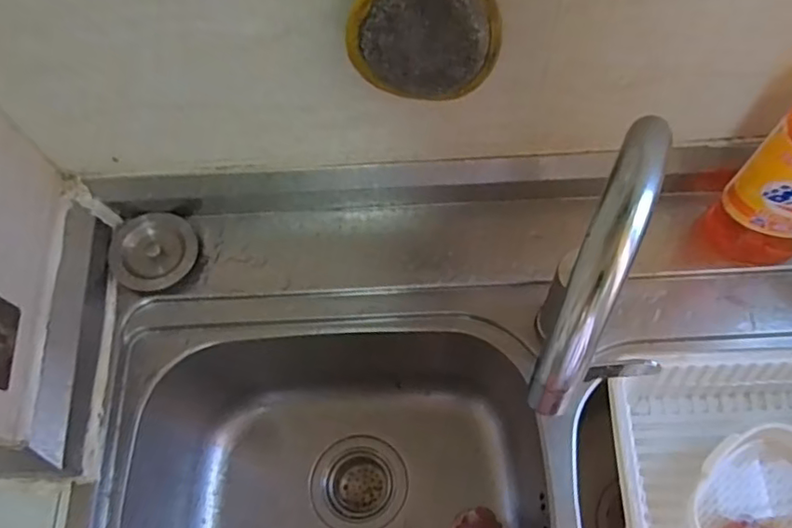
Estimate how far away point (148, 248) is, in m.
0.580
